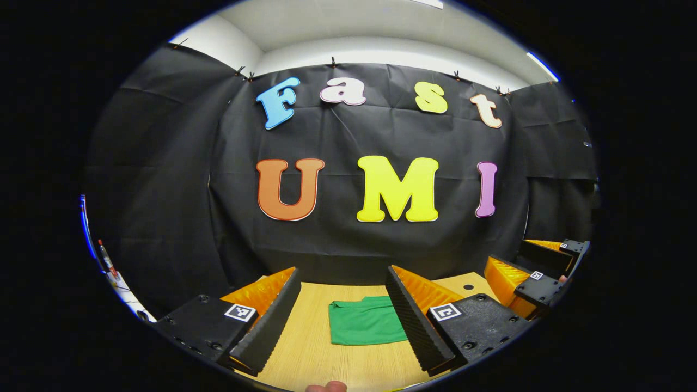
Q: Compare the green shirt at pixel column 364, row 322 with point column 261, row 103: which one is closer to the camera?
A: The green shirt at pixel column 364, row 322
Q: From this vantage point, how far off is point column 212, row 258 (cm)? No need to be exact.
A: 58 centimeters
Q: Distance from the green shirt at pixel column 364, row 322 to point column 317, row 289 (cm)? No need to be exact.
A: 27 centimeters
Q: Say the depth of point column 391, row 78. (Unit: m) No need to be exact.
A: 0.60 meters
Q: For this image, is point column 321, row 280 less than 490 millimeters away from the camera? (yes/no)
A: No
